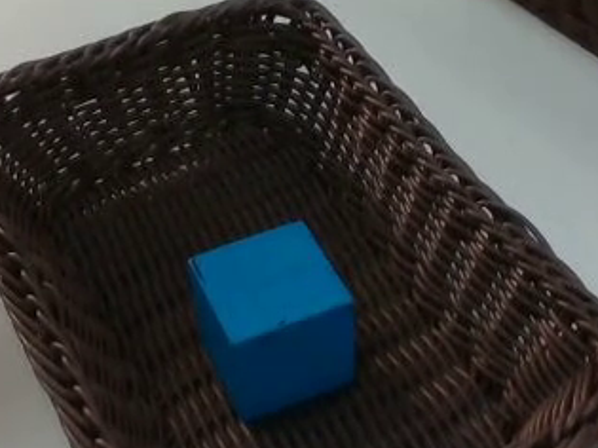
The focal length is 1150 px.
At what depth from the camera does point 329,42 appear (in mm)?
541

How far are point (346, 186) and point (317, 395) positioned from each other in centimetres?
11.7

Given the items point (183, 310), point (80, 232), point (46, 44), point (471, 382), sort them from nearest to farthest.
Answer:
point (471, 382) < point (183, 310) < point (80, 232) < point (46, 44)

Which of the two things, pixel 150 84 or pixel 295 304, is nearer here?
pixel 295 304

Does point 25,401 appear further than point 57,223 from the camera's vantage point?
No

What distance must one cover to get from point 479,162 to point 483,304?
0.12 meters

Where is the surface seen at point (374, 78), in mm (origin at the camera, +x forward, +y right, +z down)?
(521, 34, -65)

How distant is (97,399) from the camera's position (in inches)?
16.11

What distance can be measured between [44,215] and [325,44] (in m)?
0.15

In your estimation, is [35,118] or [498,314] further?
[35,118]

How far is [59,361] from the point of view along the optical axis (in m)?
0.42

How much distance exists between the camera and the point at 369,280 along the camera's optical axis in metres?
0.51

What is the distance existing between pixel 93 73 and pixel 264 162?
0.296ft

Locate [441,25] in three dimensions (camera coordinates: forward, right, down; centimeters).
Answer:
(64.8, 7.8, -10.9)

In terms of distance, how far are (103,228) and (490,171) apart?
18.7cm

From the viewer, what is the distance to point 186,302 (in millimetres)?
502

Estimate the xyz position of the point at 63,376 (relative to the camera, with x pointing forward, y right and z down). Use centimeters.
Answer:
(40.9, -8.4, 5.5)

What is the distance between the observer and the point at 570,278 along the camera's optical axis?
0.43 meters

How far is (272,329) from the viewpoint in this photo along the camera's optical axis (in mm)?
419

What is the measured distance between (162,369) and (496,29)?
287 mm

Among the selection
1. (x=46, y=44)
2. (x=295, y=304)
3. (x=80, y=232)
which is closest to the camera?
(x=295, y=304)

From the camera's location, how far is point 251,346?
419 millimetres

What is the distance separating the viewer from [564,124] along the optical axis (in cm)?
58.6
